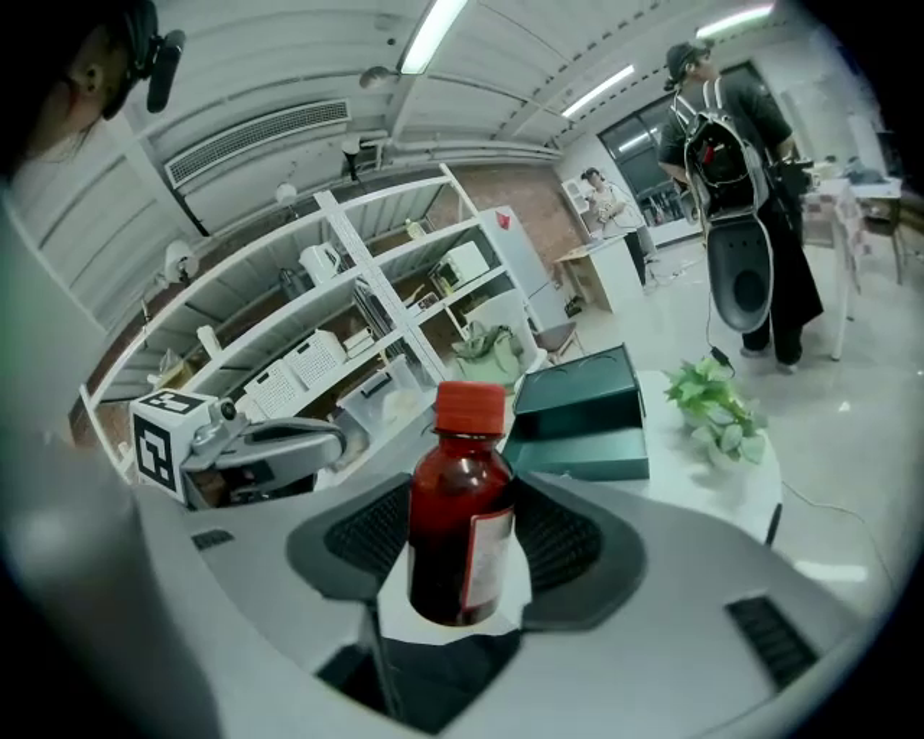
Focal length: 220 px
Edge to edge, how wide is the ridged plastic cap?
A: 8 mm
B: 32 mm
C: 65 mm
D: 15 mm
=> B
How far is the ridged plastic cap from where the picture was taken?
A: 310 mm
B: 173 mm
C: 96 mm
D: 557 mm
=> C
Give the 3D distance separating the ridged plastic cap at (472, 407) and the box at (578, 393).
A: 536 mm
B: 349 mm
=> B
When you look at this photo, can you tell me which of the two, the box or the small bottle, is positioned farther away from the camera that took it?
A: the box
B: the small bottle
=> A
